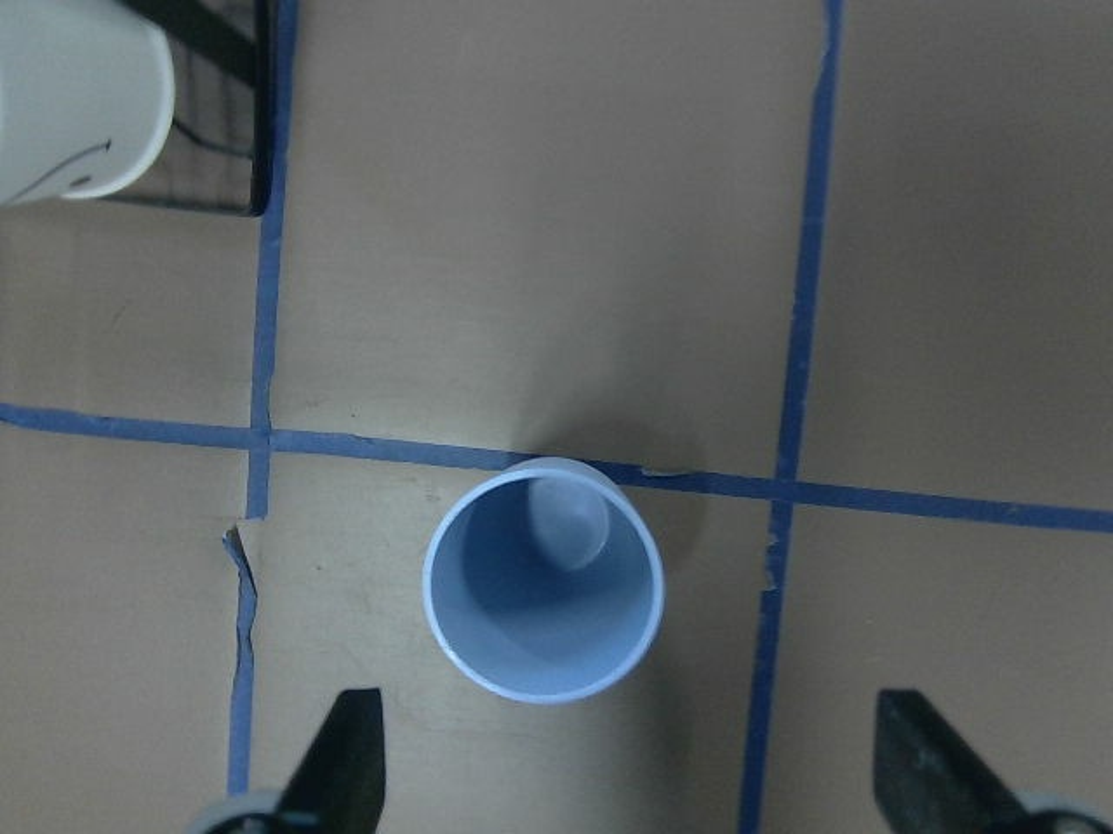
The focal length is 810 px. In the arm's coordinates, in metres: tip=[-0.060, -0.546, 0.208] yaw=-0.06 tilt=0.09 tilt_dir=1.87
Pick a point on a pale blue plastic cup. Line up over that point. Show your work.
Pale blue plastic cup: pixel (543, 560)
Spot straight below the gripper: (607, 533)
Gap right in the image ≈ -0.029 m
Gap up in the image ≈ -0.013 m
Image right, in the arm's axes = (cos(yaw), sin(yaw)) = (cos(-0.06), sin(-0.06)) = (0.998, -0.060)
Image up, in the arm's axes = (-sin(yaw), cos(yaw)) = (0.060, 0.998)
Move = gap right × image right + gap up × image up = -0.029 × (0.998, -0.060) + (-0.013) × (0.060, 0.998) = (-0.030, -0.011) m
Goal = tip + move = (-0.060, -0.546) + (-0.030, -0.011) = (-0.090, -0.557) m
Length of the move = √((-0.030)² + (-0.011)²) = 0.032 m
Lined up before the move (within 0.02 m)? 0.032 ≥ 0.02, so no
